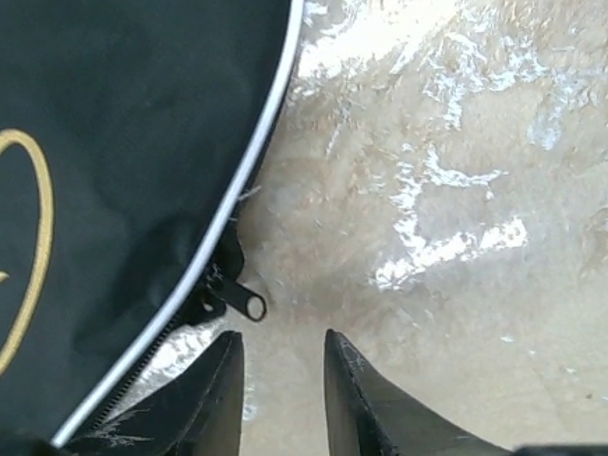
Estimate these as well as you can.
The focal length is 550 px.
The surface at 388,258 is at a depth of 174 mm.
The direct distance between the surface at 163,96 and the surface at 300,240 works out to 61 mm.
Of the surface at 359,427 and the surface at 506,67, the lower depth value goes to the surface at 359,427.
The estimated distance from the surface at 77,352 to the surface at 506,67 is 146 mm.
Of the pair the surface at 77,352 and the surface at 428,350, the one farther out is the surface at 428,350.
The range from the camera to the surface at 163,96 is 138 mm.
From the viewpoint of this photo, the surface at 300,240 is 173 mm away.
